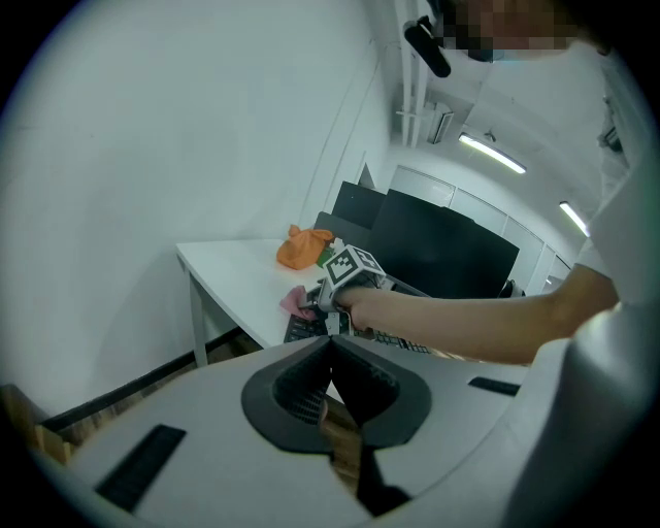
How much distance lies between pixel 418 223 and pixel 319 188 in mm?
890

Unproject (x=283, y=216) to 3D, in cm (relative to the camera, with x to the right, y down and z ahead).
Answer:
(-29.5, -29.1, 93.6)

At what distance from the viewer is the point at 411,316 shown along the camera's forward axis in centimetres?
18.6

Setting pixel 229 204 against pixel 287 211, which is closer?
pixel 229 204

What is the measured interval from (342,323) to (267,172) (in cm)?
78.1

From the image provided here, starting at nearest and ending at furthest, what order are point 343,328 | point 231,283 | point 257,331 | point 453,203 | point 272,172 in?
point 343,328 < point 257,331 < point 231,283 < point 272,172 < point 453,203

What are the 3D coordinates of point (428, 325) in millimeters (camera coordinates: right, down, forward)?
(125, 80, 171)

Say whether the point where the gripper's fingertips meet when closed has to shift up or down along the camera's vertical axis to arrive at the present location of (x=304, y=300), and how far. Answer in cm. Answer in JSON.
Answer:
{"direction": "down", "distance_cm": 3.4}

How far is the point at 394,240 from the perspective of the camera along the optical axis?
0.555 meters

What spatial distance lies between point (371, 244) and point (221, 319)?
3.014 ft

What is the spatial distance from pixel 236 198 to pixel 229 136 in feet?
0.857

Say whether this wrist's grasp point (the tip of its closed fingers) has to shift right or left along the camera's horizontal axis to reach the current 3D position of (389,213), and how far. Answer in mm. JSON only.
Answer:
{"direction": "right", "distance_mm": 217}

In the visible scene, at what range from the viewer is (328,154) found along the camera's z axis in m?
1.064

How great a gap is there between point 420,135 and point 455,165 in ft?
3.062

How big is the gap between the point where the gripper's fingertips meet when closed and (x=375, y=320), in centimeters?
12.5

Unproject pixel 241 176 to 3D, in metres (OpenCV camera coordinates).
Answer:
(-0.385, -0.374, 0.578)

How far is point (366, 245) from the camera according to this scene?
1.994ft

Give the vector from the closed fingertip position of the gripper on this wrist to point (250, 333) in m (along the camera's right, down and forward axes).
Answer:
(-0.173, 0.095, 0.175)

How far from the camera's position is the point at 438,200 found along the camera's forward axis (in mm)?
2575

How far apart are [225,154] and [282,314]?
2.044ft

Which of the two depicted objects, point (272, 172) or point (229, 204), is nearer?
point (229, 204)

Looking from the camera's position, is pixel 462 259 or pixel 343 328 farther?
pixel 462 259

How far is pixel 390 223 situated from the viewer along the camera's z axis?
1.829 ft

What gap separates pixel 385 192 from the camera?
292.0cm

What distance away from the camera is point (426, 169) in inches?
100.44

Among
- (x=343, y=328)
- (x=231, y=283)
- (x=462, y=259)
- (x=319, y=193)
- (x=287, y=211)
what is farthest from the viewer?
(x=319, y=193)

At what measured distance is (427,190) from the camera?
2.624 m
